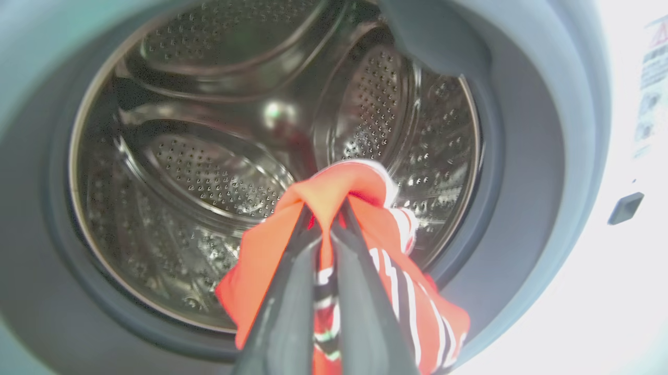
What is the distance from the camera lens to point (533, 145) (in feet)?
0.530

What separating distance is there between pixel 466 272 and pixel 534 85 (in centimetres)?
19.3

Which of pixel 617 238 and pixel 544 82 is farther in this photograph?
pixel 617 238

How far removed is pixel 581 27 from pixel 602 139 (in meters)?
0.063

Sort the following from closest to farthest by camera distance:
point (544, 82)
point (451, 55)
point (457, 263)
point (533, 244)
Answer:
1. point (544, 82)
2. point (451, 55)
3. point (533, 244)
4. point (457, 263)

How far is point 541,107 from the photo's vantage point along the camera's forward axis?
0.132 metres

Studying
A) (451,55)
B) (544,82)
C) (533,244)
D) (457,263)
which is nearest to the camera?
(544,82)

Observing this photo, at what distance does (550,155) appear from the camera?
5.90 inches

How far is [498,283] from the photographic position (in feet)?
0.710

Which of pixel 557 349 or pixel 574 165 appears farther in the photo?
pixel 557 349

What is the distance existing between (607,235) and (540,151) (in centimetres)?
8.4

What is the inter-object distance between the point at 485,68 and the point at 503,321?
0.650ft

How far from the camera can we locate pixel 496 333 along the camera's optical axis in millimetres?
211

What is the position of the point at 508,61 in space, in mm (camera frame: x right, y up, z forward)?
(87, 59, 124)

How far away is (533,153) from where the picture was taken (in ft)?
0.539

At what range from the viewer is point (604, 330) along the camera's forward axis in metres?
0.211

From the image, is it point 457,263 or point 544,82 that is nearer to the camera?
point 544,82

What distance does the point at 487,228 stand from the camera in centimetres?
24.4

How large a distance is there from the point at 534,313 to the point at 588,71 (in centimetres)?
19.5

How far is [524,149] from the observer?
6.76 inches

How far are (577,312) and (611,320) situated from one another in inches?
1.08

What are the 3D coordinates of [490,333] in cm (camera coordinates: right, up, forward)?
(13.3, -12.9, 21.0)

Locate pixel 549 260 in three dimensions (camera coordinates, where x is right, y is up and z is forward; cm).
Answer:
(15.4, -5.7, 17.7)
